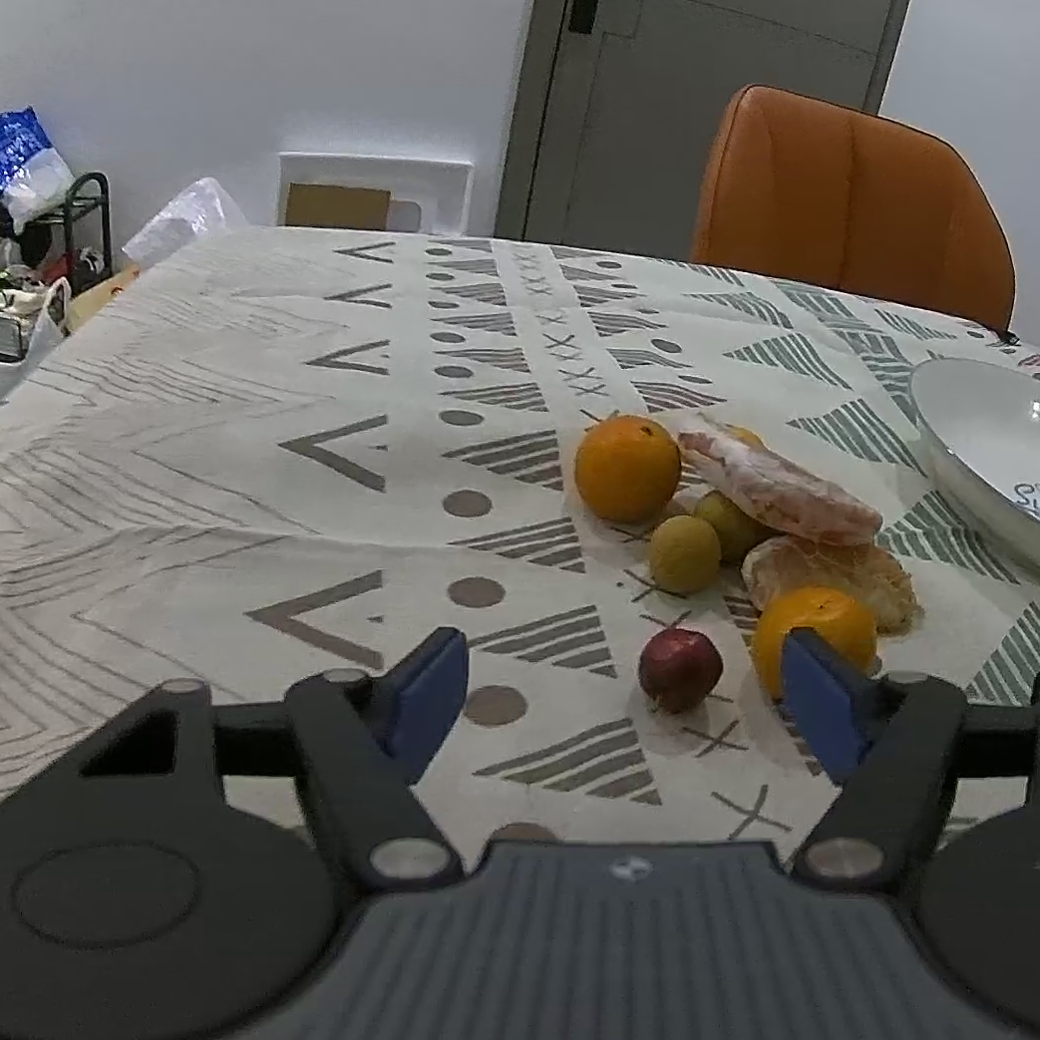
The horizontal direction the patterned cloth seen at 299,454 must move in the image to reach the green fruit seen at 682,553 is right.
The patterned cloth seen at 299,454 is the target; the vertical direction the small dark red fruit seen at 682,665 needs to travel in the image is up.
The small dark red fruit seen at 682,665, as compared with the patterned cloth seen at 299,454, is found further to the right in the image.
